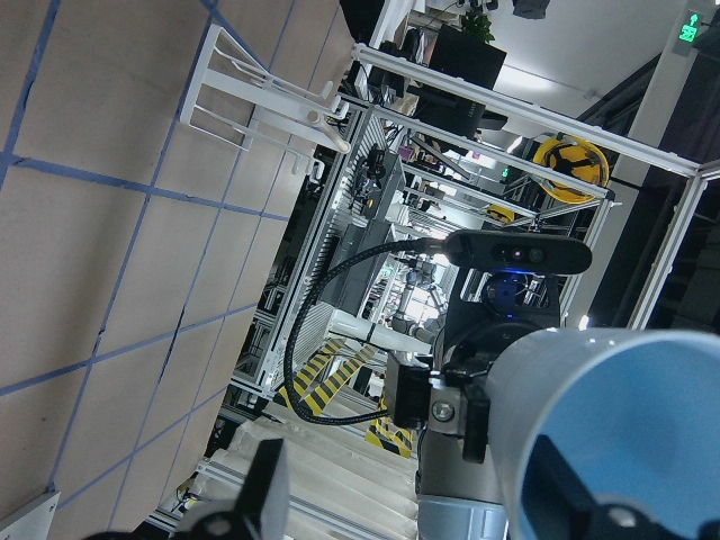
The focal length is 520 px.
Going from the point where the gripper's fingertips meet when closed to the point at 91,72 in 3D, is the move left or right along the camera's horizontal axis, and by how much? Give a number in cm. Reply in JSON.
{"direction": "left", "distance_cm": 27.3}

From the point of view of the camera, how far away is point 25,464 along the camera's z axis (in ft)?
2.103

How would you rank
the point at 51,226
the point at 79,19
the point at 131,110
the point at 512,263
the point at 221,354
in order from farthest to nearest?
the point at 221,354 > the point at 131,110 > the point at 51,226 > the point at 79,19 > the point at 512,263

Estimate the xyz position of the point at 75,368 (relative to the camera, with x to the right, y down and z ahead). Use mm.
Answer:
(-370, 124, 671)

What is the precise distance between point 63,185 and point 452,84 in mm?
1016

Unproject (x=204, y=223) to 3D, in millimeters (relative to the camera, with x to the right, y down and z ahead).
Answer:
(-268, -82, 880)

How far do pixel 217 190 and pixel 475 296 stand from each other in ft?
2.153

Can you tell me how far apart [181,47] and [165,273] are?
0.345 m

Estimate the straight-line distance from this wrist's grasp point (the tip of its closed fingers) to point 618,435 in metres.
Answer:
0.082

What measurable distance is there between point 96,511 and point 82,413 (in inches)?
11.06

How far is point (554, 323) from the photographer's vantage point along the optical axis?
0.313 m

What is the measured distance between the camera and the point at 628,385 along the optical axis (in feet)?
0.592

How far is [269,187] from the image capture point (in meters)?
1.130

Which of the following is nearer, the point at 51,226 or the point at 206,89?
the point at 51,226

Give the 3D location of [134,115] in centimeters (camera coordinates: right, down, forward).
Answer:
(-25.8, -17.7, 58.8)

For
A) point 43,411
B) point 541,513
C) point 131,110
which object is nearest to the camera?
point 541,513

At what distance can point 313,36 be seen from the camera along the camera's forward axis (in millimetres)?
1039

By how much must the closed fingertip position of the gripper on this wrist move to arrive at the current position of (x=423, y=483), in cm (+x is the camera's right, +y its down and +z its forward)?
(3.1, 9.5, 21.6)

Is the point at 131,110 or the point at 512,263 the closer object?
the point at 512,263

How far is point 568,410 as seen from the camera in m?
0.194

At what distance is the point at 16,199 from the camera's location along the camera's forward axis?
0.471m

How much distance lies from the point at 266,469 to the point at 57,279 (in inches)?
21.11

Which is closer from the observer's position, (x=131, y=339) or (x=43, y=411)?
(x=43, y=411)

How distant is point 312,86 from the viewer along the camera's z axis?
114.7 centimetres

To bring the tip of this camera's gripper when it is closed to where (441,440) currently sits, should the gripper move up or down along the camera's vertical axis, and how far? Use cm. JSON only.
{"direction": "down", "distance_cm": 5.9}

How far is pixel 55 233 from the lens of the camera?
1.764 ft
